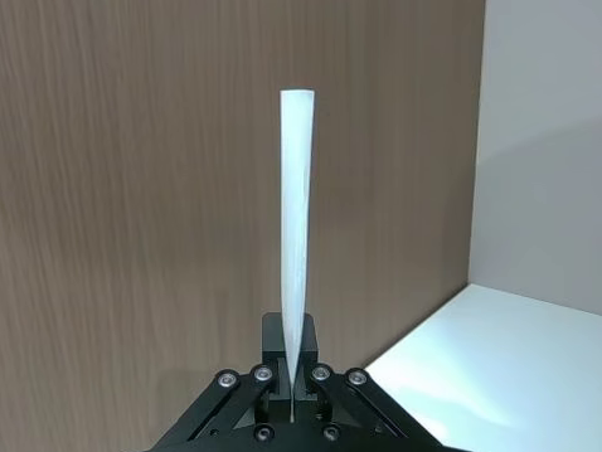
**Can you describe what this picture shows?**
My black gripper holds a thin, pale white strip upright in front of a brown wood-grain panel, with a light grey wall and a bright white surface on the right.

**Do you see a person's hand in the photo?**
No, there isn't one.

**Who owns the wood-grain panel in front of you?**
I can't tell from the photo.

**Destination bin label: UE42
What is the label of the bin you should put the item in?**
UE42

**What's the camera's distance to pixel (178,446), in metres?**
0.124 m

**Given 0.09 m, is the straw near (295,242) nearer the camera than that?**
No

